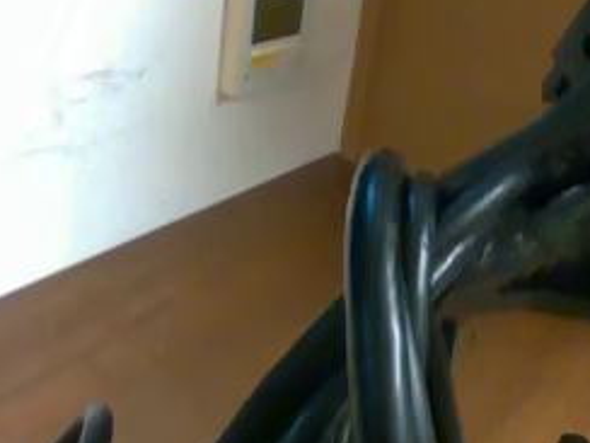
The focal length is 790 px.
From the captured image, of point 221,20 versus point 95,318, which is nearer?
point 95,318

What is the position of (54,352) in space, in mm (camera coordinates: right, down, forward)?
(-191, 107, 715)

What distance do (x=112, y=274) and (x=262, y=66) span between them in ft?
0.878

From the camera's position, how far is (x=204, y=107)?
33.78 inches

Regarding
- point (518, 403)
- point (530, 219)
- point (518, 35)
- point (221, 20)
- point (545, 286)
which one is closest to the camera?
point (530, 219)

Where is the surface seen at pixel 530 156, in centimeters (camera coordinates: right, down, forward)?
(4.4, -1.2, 14.1)

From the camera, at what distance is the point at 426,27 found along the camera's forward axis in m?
0.952

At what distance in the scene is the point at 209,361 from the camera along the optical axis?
2.361 ft

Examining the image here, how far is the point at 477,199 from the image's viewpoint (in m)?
0.137

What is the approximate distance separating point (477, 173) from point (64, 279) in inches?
27.64

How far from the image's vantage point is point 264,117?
94.2 cm

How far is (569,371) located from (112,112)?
0.497 m

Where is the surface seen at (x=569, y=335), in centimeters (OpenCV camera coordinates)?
(28.8, 12.2, 79.5)

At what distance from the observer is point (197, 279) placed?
0.818 metres

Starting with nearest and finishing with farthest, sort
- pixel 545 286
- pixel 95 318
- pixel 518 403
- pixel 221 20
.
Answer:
pixel 545 286 → pixel 518 403 → pixel 95 318 → pixel 221 20

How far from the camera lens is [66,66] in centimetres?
71.3

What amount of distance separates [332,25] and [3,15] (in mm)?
410

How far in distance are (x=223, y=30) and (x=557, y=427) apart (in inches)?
20.02

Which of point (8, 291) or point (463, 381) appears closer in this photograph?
point (463, 381)

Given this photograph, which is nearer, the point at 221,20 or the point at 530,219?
the point at 530,219

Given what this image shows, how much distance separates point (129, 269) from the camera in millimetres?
823

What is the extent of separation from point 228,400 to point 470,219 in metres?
0.571

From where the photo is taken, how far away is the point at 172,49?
31.19 inches
